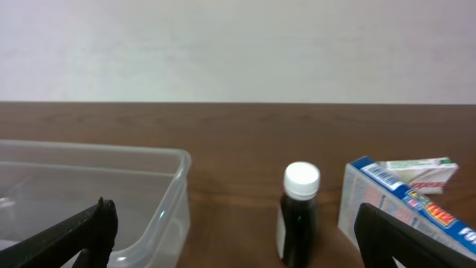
If the gripper visits the dark bottle at pixel (299, 212) and then comes home, is the homeward part of the trip rightward as seen from the wrist camera? -> no
If the gripper needs to retreat from the dark bottle at pixel (299, 212), does it go left or right from the camera's viewpoint? -> left
If the camera were level and pointing due south, would the white box at pixel (416, 173) be toward the west or east? -> west
